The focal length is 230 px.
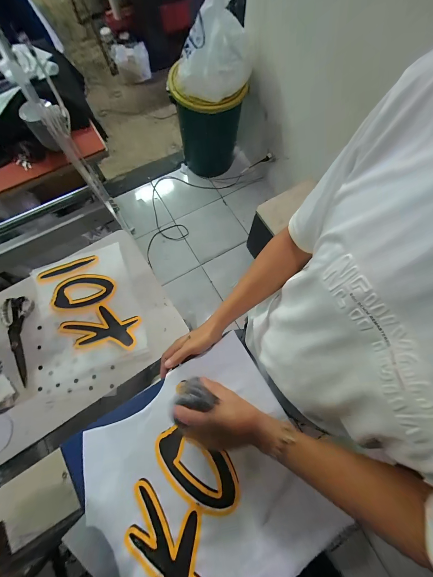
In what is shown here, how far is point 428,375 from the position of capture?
0.17 meters

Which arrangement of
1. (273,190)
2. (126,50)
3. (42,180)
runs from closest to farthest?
(42,180) → (273,190) → (126,50)

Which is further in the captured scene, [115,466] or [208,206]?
[208,206]

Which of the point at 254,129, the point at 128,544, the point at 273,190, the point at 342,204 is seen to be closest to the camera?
the point at 342,204

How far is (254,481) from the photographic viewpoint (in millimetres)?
402

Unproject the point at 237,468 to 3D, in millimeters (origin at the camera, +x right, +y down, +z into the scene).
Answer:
(39, 325, 411)

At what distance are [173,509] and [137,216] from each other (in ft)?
4.85

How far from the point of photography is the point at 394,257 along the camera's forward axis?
19.2 cm

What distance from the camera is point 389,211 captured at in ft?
0.65

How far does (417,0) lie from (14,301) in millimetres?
1194

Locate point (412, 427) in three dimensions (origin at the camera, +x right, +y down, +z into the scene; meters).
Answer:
(0.167, 0.118, 0.192)

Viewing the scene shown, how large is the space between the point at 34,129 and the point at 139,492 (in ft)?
3.10

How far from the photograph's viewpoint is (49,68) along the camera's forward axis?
0.76 m

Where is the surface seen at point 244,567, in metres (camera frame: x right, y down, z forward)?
(0.046, 0.451, 0.368)

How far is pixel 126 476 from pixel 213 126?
1555mm

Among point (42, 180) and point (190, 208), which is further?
point (190, 208)

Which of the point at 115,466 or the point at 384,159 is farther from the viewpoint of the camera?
the point at 115,466

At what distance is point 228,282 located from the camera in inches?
56.48

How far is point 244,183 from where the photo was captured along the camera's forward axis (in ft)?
5.23

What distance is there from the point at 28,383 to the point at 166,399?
0.39 m

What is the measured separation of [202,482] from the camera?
0.41m

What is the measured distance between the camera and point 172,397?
443 mm

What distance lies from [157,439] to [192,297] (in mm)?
1028
